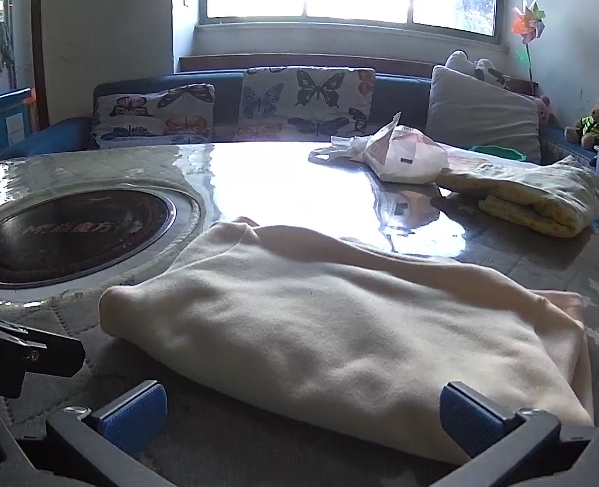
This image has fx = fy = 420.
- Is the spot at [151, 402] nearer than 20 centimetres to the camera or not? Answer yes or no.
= yes
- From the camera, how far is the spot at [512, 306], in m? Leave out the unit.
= 0.241
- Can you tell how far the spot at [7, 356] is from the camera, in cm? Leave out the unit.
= 10.7
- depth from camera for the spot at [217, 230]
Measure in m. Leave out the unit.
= 0.314
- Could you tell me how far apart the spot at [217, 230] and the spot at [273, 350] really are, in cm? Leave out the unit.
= 13.5
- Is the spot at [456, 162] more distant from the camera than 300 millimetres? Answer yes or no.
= yes
